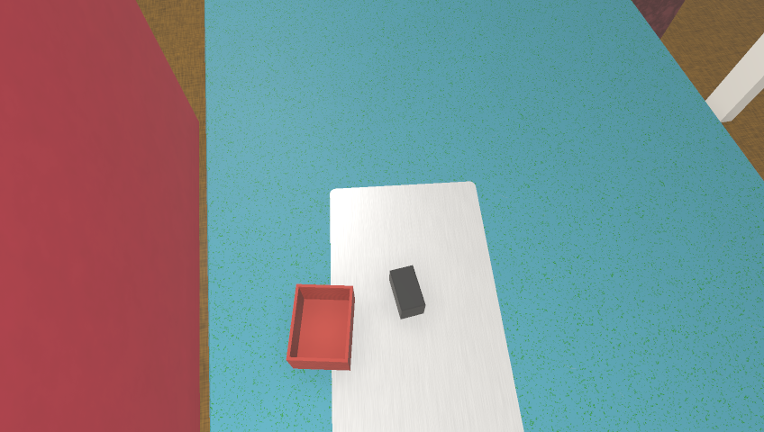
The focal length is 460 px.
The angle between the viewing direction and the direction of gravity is 30 degrees.
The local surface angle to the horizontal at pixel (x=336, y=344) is 0 degrees.
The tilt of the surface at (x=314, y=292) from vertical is 0 degrees.
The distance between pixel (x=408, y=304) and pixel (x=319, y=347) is 124 millimeters.
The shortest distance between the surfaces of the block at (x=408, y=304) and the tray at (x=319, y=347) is 50 millimeters.
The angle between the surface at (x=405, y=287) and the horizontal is 0 degrees.
